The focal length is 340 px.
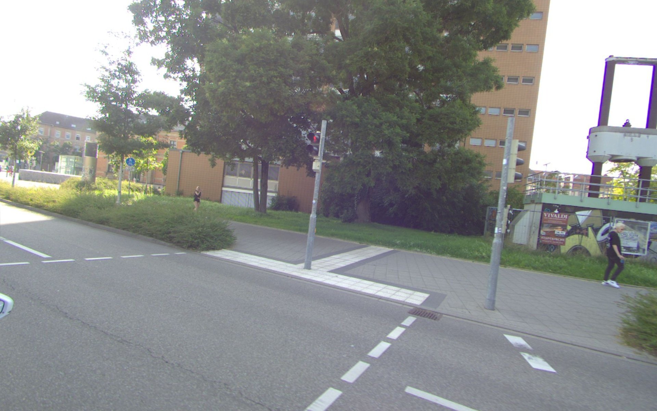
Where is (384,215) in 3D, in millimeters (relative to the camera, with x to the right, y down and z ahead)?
(4274, 93, 26644)

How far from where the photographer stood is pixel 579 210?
1374 cm

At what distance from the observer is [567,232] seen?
42.9 feet

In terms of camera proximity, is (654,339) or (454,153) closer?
(654,339)

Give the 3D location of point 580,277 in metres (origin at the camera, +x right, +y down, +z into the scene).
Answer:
(7.85, 1.89, 10.61)

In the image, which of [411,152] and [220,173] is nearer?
[411,152]

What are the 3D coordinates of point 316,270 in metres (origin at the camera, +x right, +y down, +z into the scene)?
(-0.34, 1.31, 8.19)

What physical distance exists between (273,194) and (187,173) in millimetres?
9370

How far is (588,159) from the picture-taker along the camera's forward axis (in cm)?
1930

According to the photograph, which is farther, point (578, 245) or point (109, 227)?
point (578, 245)

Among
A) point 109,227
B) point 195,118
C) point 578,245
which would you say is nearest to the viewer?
point 109,227

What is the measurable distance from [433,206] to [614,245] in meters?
12.3

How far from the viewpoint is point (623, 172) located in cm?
3640

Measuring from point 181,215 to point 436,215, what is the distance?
52.0 ft

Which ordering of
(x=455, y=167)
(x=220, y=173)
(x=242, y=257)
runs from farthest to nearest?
1. (x=220, y=173)
2. (x=455, y=167)
3. (x=242, y=257)

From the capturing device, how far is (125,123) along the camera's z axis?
1211cm

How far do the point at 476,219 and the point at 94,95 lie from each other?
2083 centimetres

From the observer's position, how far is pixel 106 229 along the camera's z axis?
11050mm

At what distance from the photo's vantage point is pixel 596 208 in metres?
13.6

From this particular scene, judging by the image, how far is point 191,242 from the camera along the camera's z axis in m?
9.13

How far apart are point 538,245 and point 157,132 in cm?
1566

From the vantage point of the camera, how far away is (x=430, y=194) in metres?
22.4

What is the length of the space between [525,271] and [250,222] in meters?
12.2
